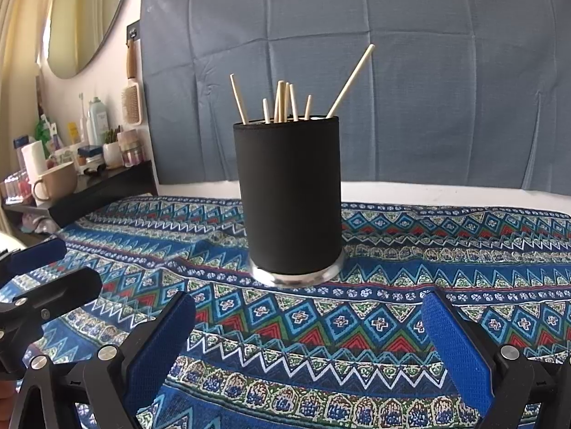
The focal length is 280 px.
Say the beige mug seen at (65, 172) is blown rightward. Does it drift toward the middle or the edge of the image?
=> the middle
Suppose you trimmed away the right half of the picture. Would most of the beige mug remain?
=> yes
